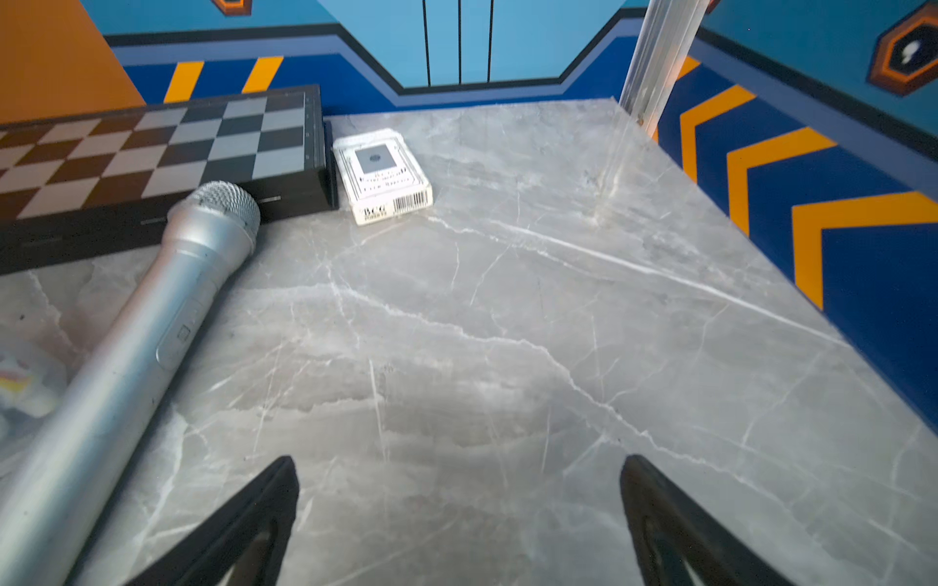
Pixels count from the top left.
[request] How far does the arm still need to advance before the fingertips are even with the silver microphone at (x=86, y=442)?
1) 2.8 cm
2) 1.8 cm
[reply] 1
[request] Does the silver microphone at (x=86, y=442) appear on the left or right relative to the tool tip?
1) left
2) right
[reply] 1
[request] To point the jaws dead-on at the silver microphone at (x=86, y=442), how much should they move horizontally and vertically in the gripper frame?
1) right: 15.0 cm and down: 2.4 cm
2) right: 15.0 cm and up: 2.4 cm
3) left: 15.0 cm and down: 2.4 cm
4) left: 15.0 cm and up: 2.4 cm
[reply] 3
